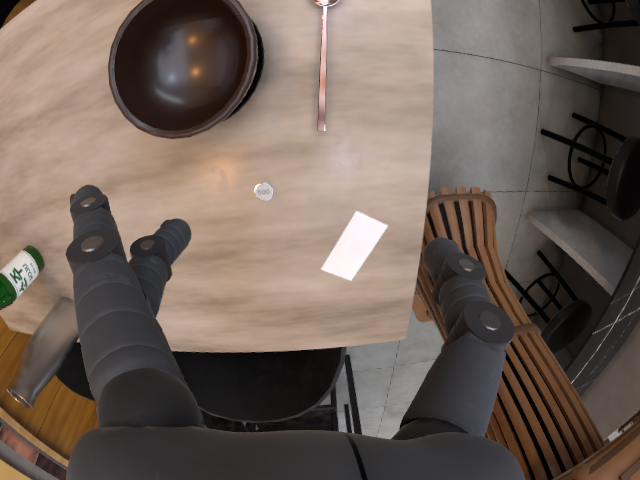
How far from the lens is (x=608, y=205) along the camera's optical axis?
2.431ft

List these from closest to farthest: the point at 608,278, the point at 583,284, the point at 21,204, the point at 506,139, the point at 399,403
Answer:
1. the point at 21,204
2. the point at 608,278
3. the point at 506,139
4. the point at 583,284
5. the point at 399,403

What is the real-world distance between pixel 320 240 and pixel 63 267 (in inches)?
20.30

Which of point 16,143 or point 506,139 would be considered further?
point 506,139

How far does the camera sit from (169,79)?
286 millimetres

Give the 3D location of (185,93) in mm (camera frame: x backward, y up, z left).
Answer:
(-297, 176, 162)

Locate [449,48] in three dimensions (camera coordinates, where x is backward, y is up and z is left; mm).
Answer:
(-878, 730, -494)

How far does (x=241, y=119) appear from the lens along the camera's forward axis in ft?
1.096

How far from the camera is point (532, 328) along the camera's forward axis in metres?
0.644

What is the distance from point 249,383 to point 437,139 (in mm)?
1084

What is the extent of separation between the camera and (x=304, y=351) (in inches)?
28.66

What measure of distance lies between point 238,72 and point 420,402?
33.6 centimetres

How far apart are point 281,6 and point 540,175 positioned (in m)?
1.448

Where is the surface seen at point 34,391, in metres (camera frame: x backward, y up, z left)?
(-0.299, -0.276, 0.519)

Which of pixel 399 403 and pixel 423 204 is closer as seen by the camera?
pixel 423 204

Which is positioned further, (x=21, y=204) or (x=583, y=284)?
(x=583, y=284)

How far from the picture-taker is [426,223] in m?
0.920

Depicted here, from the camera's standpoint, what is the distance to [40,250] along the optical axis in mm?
404

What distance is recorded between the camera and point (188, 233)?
12.7 centimetres

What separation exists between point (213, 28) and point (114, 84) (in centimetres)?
12.8

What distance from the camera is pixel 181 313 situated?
49.0 centimetres

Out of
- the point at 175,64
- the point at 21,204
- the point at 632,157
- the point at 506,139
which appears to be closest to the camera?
the point at 175,64

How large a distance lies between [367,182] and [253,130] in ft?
0.538
